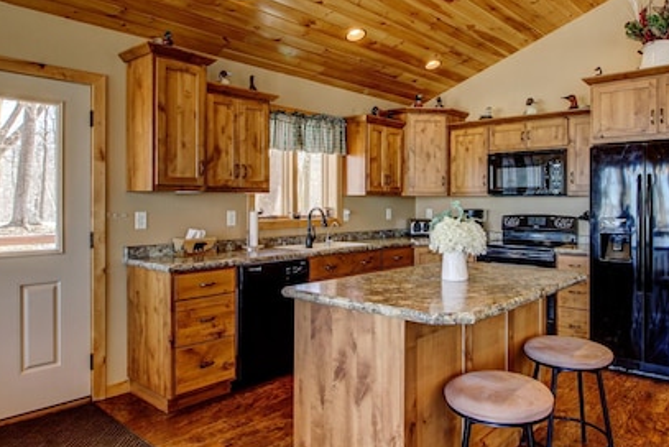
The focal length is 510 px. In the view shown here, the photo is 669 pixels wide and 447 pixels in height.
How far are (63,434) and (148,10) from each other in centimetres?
259

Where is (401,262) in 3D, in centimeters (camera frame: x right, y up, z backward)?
(68, -38, -495)

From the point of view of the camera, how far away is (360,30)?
4.06 meters

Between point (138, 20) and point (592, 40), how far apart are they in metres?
3.87

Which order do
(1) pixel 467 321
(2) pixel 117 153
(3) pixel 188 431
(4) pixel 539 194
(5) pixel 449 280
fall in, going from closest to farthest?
(1) pixel 467 321 → (5) pixel 449 280 → (3) pixel 188 431 → (2) pixel 117 153 → (4) pixel 539 194

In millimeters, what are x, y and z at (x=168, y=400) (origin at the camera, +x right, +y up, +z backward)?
(-1006, -1086, -3302)

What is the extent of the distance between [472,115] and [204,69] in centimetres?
304

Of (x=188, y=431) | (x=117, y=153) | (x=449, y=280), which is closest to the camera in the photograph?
(x=449, y=280)

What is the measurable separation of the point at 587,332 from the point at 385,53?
2.96 metres

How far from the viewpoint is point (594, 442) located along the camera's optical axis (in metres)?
2.64

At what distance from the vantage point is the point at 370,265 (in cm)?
457

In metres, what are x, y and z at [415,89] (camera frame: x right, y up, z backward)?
(0.90, 1.48, -5.46)

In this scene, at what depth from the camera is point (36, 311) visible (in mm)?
3331

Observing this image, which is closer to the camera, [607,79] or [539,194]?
[607,79]

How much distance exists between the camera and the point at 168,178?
3475mm

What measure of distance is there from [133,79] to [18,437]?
2.24m

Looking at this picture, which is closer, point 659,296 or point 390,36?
point 659,296

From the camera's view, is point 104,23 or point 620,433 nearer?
point 620,433

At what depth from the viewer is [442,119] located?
525cm

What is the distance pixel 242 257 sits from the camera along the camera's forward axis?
3.73 metres

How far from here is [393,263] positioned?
4.83 m

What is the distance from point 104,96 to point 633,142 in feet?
12.3

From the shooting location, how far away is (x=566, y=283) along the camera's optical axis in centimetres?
235
